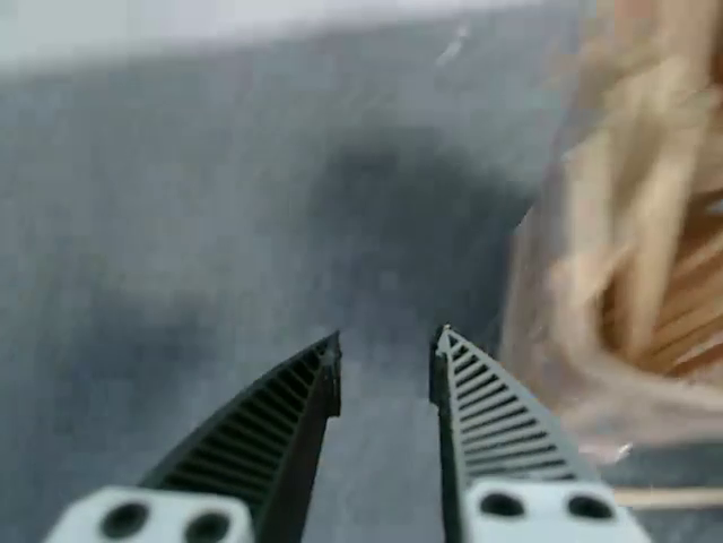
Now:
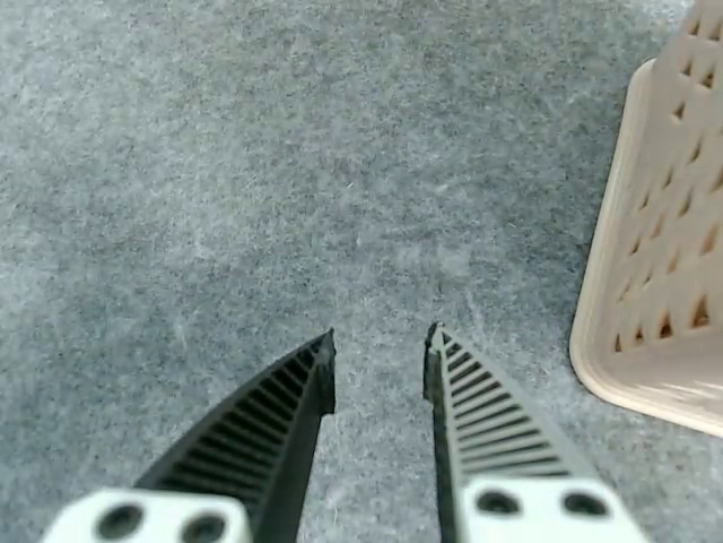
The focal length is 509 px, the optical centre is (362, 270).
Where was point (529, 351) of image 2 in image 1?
hidden
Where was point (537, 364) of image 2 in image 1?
hidden
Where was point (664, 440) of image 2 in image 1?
hidden
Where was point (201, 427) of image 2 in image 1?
on the gripper
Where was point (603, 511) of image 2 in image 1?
on the gripper
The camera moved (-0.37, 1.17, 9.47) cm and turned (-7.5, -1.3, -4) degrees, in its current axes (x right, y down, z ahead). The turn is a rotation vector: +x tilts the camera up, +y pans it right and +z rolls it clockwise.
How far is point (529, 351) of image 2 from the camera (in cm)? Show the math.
Match in image 1: hidden, so can't triangulate
Depth: about 18.6 cm
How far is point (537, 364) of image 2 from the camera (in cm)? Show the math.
Match in image 1: hidden, so can't triangulate
Depth: about 18.5 cm
